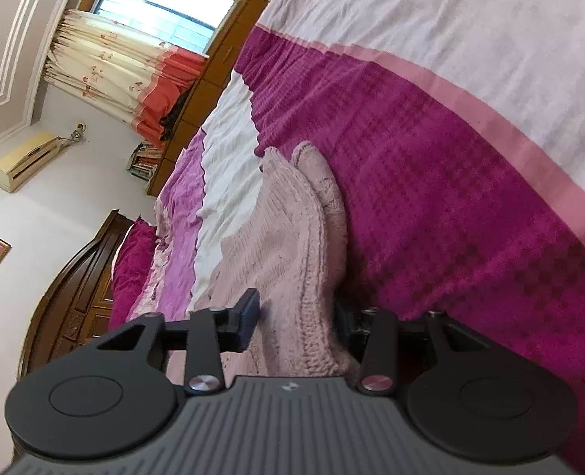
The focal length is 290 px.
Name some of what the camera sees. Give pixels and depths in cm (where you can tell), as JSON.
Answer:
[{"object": "bright window", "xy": [167, 10]}, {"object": "sweater", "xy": [292, 256]}, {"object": "dark wooden headboard", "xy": [77, 288], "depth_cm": 142.4}, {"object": "red hem", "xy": [159, 98], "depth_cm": 218.2}]

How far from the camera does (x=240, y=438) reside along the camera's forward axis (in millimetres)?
42

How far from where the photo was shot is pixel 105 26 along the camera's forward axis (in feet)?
5.763

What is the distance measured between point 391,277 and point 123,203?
2.703m

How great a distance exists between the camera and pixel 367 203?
0.159 m

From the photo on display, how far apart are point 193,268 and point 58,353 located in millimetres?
1262

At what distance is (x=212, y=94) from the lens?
2104 mm

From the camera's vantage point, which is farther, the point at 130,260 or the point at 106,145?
the point at 106,145

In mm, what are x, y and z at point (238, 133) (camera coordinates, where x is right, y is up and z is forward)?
(-119, 228, 604)

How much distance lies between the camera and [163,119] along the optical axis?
2224 mm

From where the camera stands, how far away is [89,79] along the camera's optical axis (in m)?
1.966

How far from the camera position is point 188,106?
7.042ft

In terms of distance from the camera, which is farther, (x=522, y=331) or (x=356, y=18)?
(x=356, y=18)

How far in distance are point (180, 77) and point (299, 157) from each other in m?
2.520

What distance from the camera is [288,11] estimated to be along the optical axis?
0.640 m

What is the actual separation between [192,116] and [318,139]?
2317mm

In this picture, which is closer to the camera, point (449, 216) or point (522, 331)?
point (522, 331)

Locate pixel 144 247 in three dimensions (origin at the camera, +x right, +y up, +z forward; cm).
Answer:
(-76.6, -5.6, 137.7)
